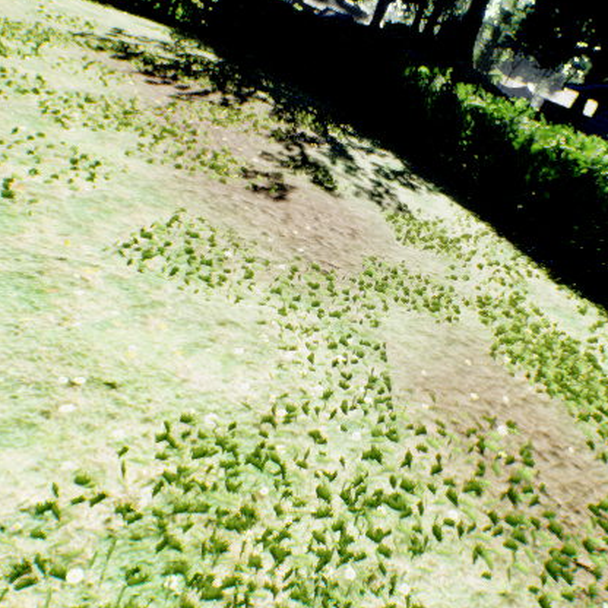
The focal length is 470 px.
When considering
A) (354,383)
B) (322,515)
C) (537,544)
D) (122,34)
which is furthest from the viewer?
(122,34)

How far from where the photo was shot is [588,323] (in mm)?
6907

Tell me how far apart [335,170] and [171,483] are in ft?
24.6

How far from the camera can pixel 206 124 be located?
9113 mm

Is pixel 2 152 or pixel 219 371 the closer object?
pixel 219 371

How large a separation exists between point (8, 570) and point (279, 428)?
1680 mm

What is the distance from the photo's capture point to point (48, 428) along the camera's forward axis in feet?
10.5

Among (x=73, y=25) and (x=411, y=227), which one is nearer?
(x=411, y=227)

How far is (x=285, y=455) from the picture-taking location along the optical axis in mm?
3454

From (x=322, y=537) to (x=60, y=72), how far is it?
955 cm

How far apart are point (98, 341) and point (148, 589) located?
1.94m

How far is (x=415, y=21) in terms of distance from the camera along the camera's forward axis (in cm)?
4226

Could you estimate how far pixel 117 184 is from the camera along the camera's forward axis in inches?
241

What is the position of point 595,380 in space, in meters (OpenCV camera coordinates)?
(3.57, 0.93, 5.40)

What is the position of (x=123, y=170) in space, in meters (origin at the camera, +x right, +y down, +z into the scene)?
(-2.36, -1.81, 6.45)

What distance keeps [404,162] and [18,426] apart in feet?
35.5

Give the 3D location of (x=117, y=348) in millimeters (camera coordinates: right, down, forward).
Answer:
(-1422, 325, 3929)

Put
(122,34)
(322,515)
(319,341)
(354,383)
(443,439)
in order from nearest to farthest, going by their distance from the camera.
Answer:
1. (322,515)
2. (443,439)
3. (354,383)
4. (319,341)
5. (122,34)

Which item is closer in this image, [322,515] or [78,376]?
[322,515]

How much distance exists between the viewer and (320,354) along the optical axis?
4.56 metres

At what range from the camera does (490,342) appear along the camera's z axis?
547cm

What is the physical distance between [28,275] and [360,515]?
3.34 metres

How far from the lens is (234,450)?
332 centimetres
